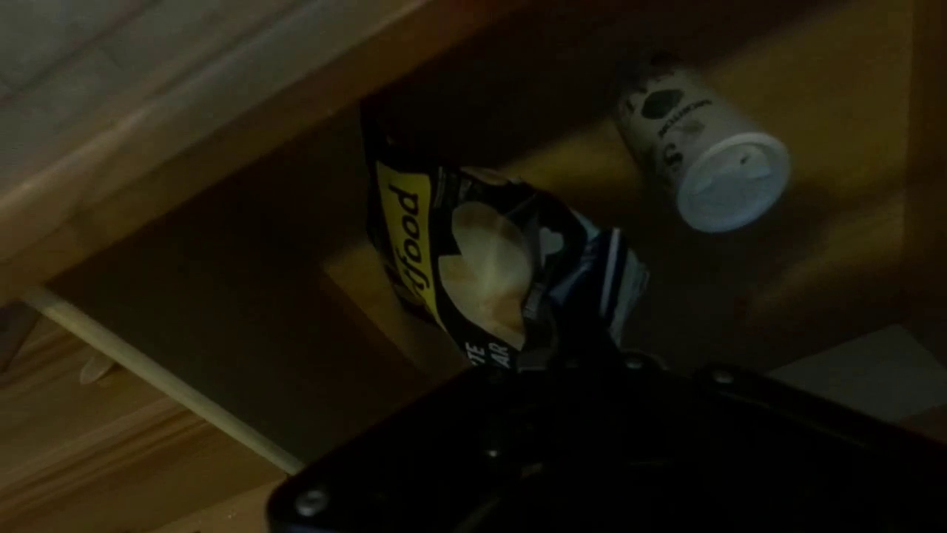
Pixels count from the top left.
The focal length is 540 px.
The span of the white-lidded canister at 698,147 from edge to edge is 39 mm.
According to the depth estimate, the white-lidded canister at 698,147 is 190 mm from the camera.
